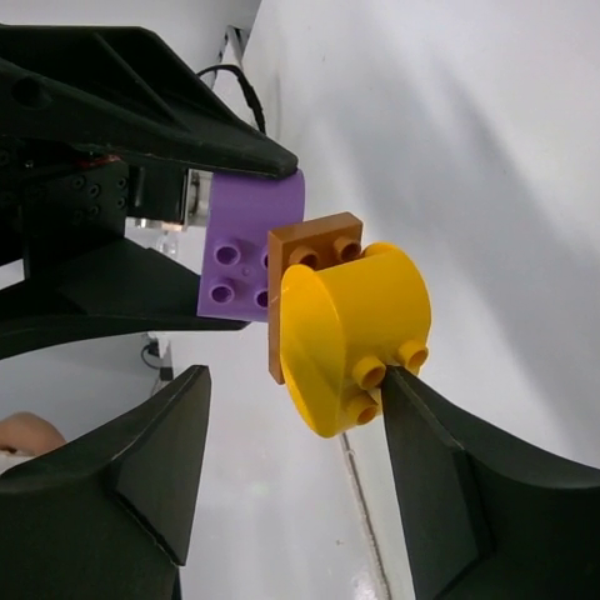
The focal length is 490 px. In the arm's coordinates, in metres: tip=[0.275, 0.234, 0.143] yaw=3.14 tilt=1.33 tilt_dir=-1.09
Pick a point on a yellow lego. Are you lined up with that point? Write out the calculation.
Yellow lego: at (358, 315)
Where the gripper would land if it went straight down: (321, 377)
Offset right in the picture ≈ 0.018 m
Offset up in the picture ≈ 0.017 m
Picture right, in the arm's axes = (cos(yaw), sin(yaw)) = (cos(3.14), sin(3.14)) = (-1.000, 0.002)
Picture up, in the arm's axes = (-sin(yaw), cos(yaw)) = (-0.002, -1.000)
Move = offset right × picture right + offset up × picture up = 0.018 × (-1.000, 0.002) + 0.017 × (-0.002, -1.000) = (-0.018, -0.017) m
New position = tip + move = (0.275, 0.234) + (-0.018, -0.017) = (0.257, 0.217) m
Length of the move = √((-0.018)² + (-0.017)²) = 0.025 m
Lined up (within 0.02 m)? 0.025 ≥ 0.02, so no
